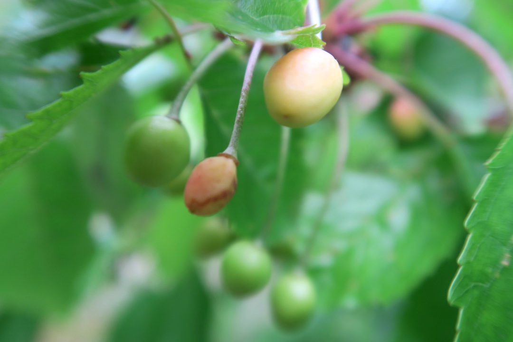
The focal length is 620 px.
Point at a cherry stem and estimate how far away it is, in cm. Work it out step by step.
Position in the image: (334, 175)
Edges: (305, 266), (346, 99)
Size in pixels = √((346 − 305)² + (266 − 99)²) = 172 px
Physical size ≈ 3.4 cm
Distance from the camera = focal length × physical size ÷ size in pixels = 620 × 3.4 ÷ 172 = 12.3 cm
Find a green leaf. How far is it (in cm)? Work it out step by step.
Position in the image: (378, 214)
Edges: (360, 304), (384, 107)
Size in pixels = √((384 − 360)² + (304 − 107)²) = 198 px
Physical size ≈ 4.3 cm
Distance from the camera = focal length × physical size ÷ size in pixels = 620 × 4.3 ÷ 198 = 13.5 cm
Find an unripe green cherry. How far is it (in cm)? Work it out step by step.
Position in the image: (302, 86)
Edges: (273, 117), (332, 56)
Size in pixels = √((332 − 273)² + (117 − 56)²) = 85 px
Physical size ≈ 1.2 cm
Distance from the camera = focal length × physical size ÷ size in pixels = 620 × 1.2 ÷ 85 = 8.8 cm
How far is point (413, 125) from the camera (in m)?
0.148
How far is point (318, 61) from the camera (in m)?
0.084
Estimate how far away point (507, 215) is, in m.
0.090
